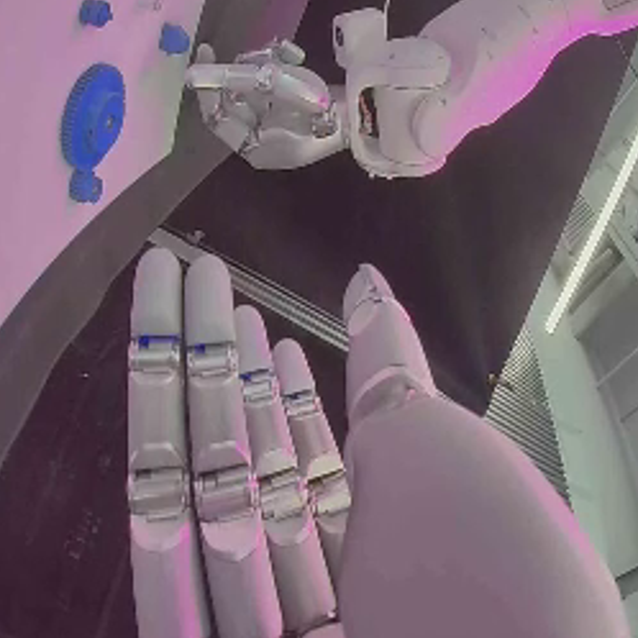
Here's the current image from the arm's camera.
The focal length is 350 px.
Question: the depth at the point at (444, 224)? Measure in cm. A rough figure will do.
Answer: approx. 121 cm

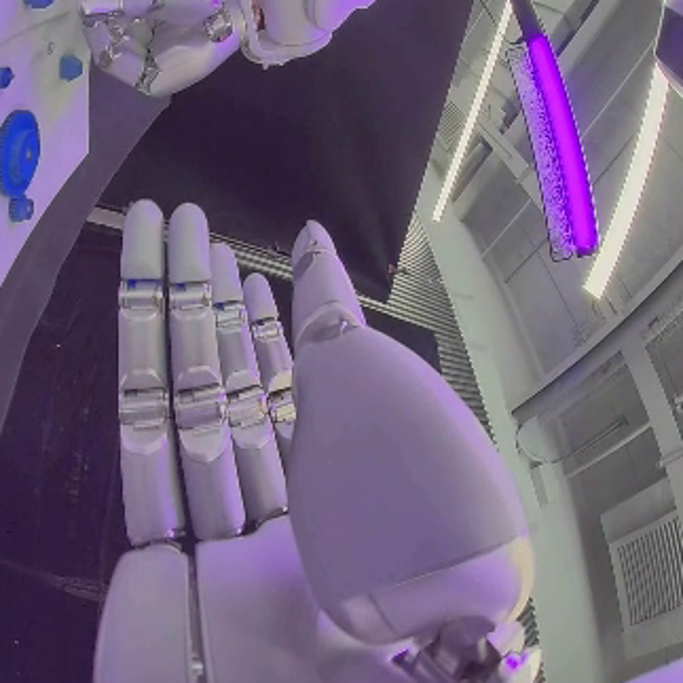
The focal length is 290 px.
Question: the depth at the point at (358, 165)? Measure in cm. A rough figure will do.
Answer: approx. 122 cm

